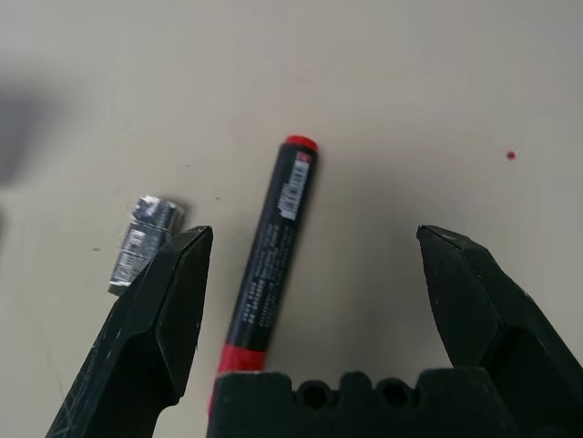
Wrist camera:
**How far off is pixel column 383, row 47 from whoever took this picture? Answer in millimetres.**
181 mm.

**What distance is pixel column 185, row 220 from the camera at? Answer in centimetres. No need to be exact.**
It's about 16 cm away.

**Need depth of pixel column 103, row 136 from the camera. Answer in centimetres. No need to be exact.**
I'd say 17 cm.

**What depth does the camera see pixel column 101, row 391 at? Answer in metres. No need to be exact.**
Looks like 0.06 m.

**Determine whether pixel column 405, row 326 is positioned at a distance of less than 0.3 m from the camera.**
yes

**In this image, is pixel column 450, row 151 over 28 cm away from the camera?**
no

